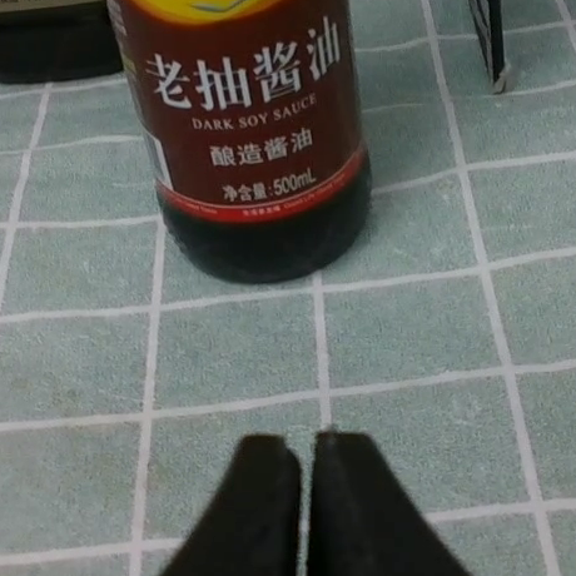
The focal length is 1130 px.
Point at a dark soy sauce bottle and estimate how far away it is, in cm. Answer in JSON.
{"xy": [236, 23], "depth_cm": 27.0}
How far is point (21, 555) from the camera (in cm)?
27.2
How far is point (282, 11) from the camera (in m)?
0.272
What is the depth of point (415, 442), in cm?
28.1
